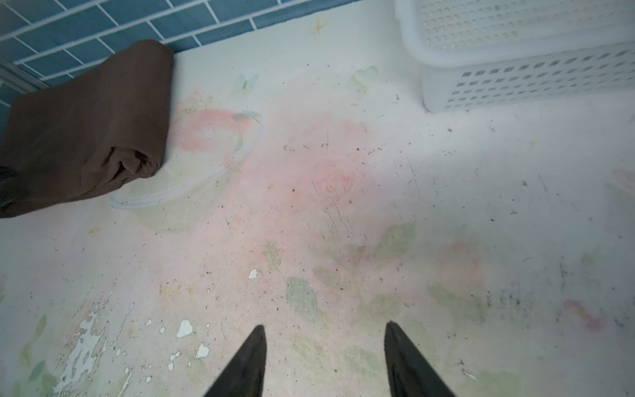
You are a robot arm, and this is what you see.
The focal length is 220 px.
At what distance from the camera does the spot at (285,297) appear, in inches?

9.7 in

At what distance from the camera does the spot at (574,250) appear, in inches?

7.9 in

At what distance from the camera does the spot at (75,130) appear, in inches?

15.9 in

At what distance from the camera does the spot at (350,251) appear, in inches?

9.7 in

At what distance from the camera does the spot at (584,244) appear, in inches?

7.9 in

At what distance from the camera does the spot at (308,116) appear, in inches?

12.5 in

